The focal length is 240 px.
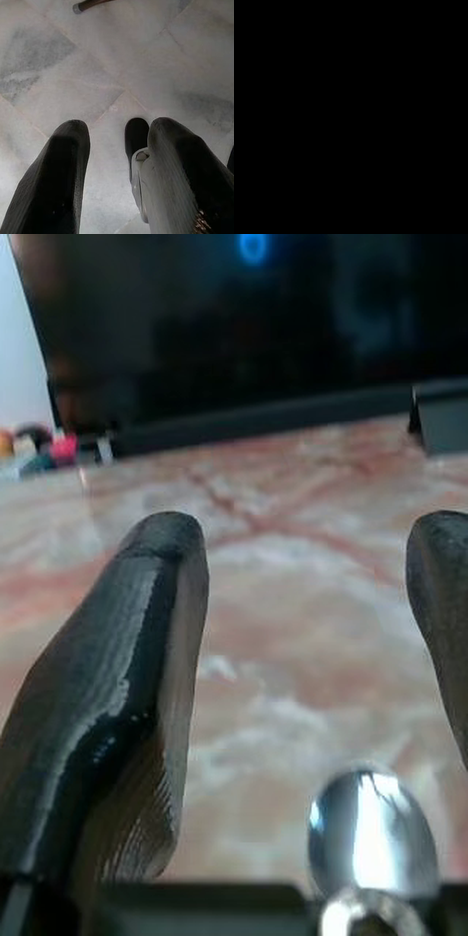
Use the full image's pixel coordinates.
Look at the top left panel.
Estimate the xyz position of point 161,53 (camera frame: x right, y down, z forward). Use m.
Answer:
(0.124, -0.177, 0.671)

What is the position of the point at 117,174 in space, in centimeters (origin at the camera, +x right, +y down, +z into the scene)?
(0.1, 16.3, 68.5)

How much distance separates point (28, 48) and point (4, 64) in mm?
86

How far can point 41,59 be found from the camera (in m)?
0.677

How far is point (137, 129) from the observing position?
2.146 feet

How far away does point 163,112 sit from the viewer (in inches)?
26.70

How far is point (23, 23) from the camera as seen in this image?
2.209ft

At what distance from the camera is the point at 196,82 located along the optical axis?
2.214ft

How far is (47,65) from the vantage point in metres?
0.677

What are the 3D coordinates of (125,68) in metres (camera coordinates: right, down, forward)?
(0.022, -0.138, 0.674)

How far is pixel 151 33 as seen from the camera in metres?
0.668

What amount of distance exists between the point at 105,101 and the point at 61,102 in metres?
0.126

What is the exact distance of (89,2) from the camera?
0.624 m

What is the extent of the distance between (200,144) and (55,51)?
2.134ft

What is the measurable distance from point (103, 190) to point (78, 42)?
433 mm

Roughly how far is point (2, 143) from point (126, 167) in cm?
37.4

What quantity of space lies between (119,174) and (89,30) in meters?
0.420

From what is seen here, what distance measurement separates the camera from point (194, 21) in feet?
2.186
